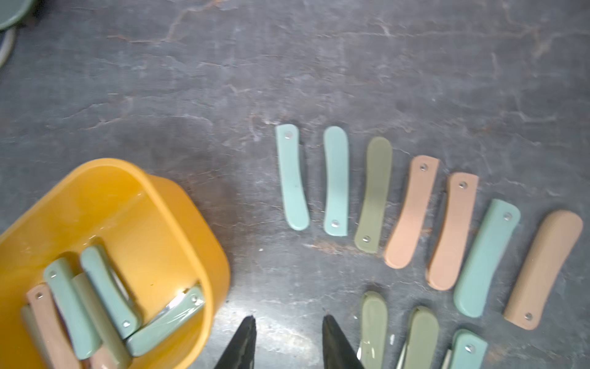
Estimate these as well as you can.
I want the one farther from the camera, the pale blue-green fruit knife at column 502, row 216 or the yellow box at column 117, row 204.
the yellow box
What is the true 3D distance from the pale blue-green fruit knife at column 502, row 216 to the yellow box at column 117, row 204? A rough figure will do.
about 15 inches
